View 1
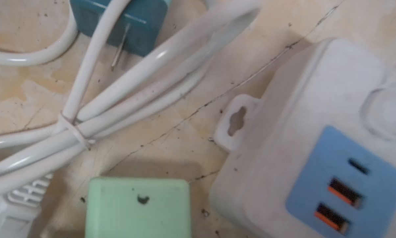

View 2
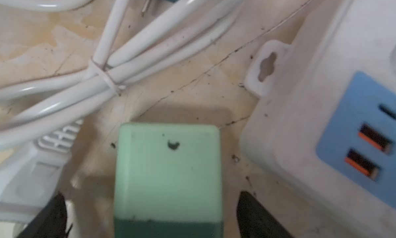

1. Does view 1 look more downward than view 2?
no
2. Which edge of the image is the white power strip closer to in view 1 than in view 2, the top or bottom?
bottom
